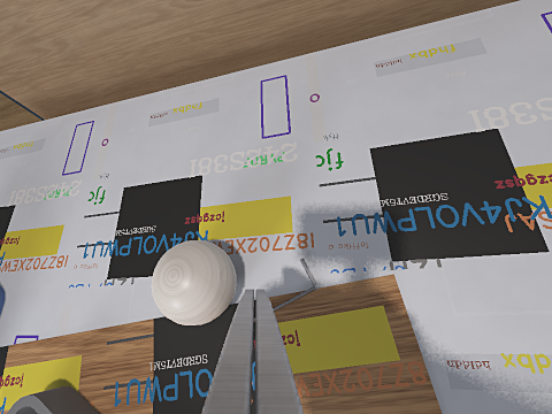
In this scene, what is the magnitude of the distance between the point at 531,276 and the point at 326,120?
20.4cm

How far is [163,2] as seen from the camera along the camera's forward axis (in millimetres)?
346

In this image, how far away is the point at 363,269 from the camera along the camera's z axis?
0.226 m

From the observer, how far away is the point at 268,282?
0.238m

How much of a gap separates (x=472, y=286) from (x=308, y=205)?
13.5 centimetres

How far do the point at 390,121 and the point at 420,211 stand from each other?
9.3cm

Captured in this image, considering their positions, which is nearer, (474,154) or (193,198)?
(474,154)

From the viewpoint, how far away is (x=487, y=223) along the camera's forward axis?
0.220 m

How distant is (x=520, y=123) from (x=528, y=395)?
0.660ft

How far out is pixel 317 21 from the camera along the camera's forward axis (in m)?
0.385

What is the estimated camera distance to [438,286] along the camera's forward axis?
8.32 inches

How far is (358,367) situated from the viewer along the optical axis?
0.202 meters

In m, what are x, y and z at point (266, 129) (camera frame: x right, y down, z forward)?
(-0.012, -0.084, 0.298)

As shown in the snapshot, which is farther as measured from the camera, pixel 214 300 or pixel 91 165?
pixel 91 165

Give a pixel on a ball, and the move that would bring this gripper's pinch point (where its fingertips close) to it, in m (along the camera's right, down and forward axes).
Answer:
(193, 283), offset (-0.047, 0.011, 0.053)

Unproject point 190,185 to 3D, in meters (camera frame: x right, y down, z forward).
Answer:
(-0.094, -0.023, 0.293)

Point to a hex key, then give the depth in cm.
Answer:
(301, 294), 22.5 cm

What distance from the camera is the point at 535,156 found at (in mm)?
231

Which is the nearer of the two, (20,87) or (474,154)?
(474,154)
